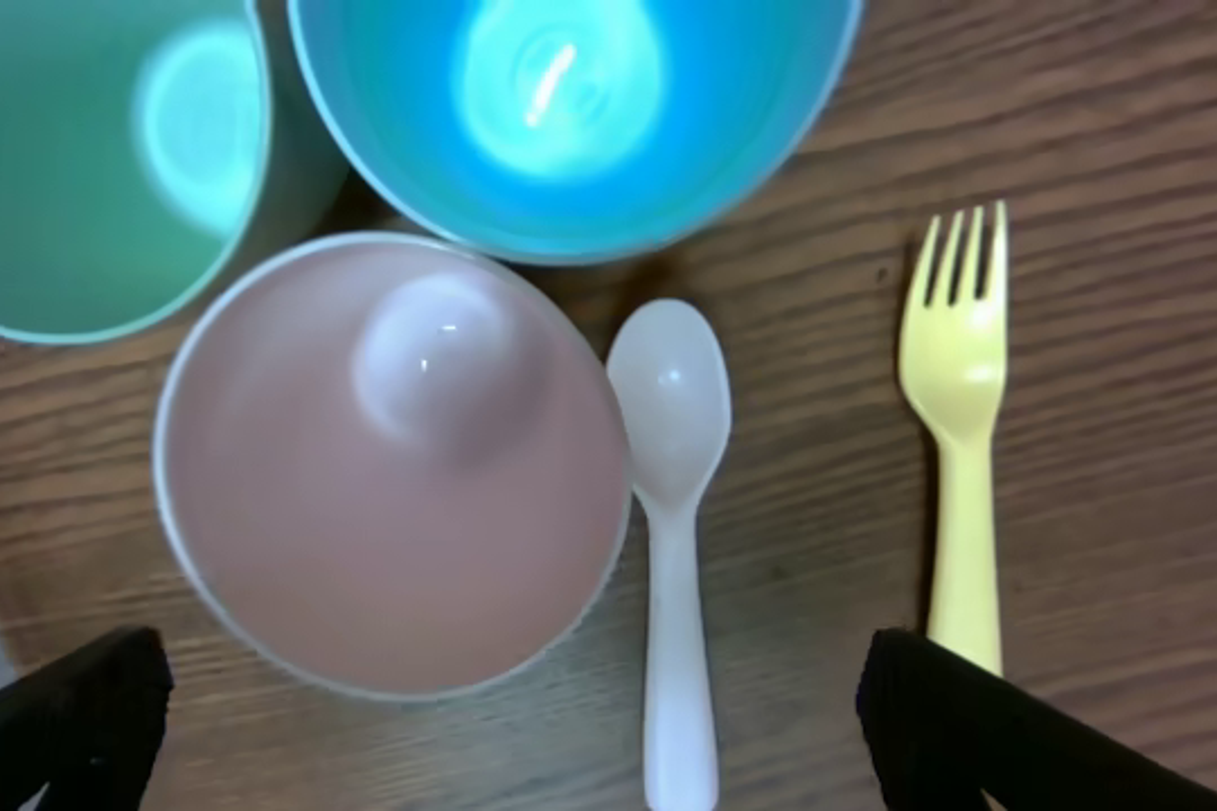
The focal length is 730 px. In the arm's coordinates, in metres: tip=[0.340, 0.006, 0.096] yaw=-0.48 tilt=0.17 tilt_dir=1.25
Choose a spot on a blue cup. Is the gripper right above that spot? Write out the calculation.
Blue cup: pixel (564, 113)
Spot straight below the gripper: (509, 536)
Offset right in the image ≈ 0.010 m
Offset up in the image ≈ 0.081 m
Image right, in the arm's axes = (cos(yaw), sin(yaw)) = (cos(-0.48), sin(-0.48)) = (0.887, -0.462)
Image up, in the arm's axes = (-sin(yaw), cos(yaw)) = (0.462, 0.887)
Move = offset right · image right + offset up · image up = 0.010 · (0.887, -0.462) + 0.081 · (0.462, 0.887) = (0.046, 0.067) m
Goal = tip + move = (0.340, 0.006) + (0.046, 0.067) = (0.386, 0.073) m
Length of the move = √(0.046² + 0.067²) = 0.081 m
Lined up (within 0.02 m)? 0.081 ≥ 0.02, so no
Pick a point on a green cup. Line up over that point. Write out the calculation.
Green cup: pixel (14, 158)
Spot straight below the gripper: (509, 536)
Offset right in the image ≈ -0.095 m
Offset up in the image ≈ 0.067 m
Image right, in the arm's axes = (cos(yaw), sin(yaw)) = (cos(-0.48), sin(-0.48)) = (0.887, -0.462)
Image up, in the arm's axes = (-sin(yaw), cos(yaw)) = (0.462, 0.887)
Move = offset right · image right + offset up · image up = -0.095 · (0.887, -0.462) + 0.067 · (0.462, 0.887) = (-0.053, 0.103) m
Goal = tip + move = (0.340, 0.006) + (-0.053, 0.103) = (0.287, 0.109) m
Length of the move = √((-0.053)² + 0.103²) = 0.116 m
Lined up already (within 0.02 m)? 0.116 ≥ 0.02, so no
